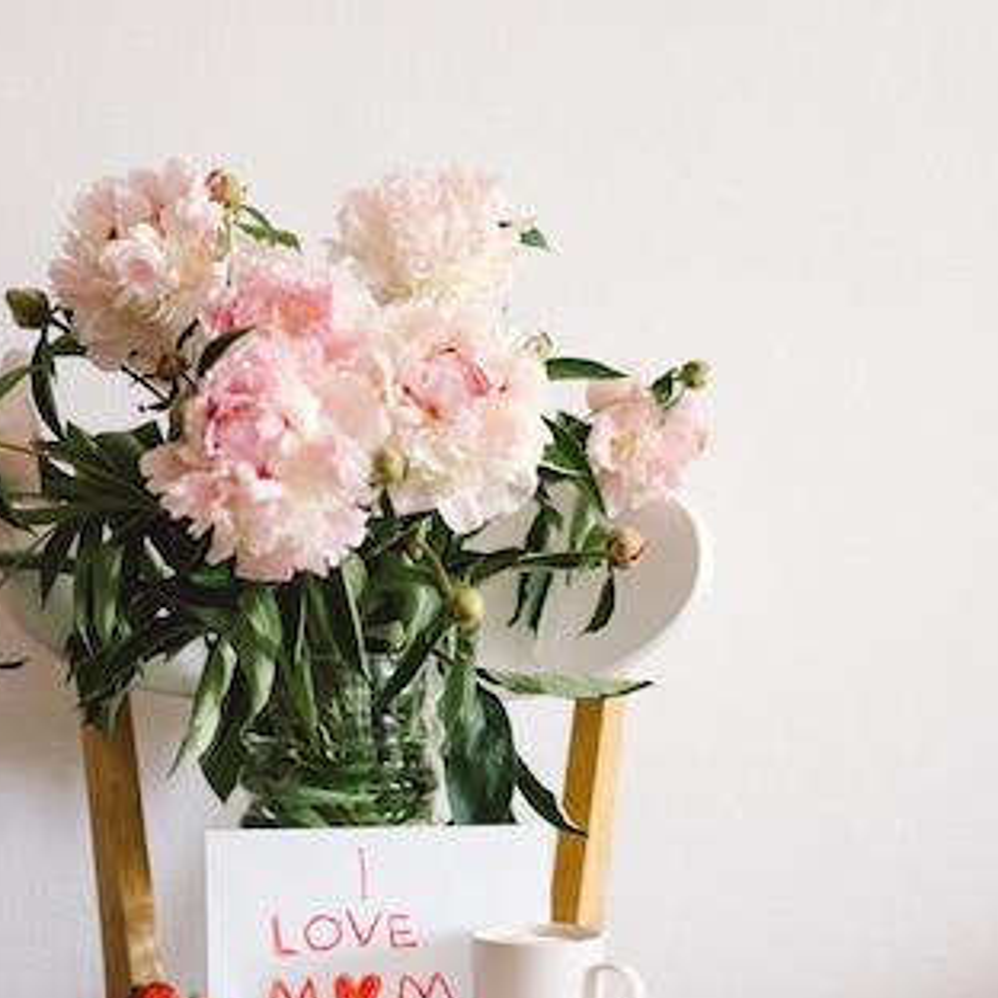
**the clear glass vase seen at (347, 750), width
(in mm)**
123 mm.

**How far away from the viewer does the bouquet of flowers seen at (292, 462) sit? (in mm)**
1581 mm.

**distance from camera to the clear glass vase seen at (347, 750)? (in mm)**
1744 mm.

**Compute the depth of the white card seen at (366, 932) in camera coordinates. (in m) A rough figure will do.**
1.72 m.

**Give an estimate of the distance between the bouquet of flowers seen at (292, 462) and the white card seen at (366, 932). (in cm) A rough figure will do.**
30 cm.

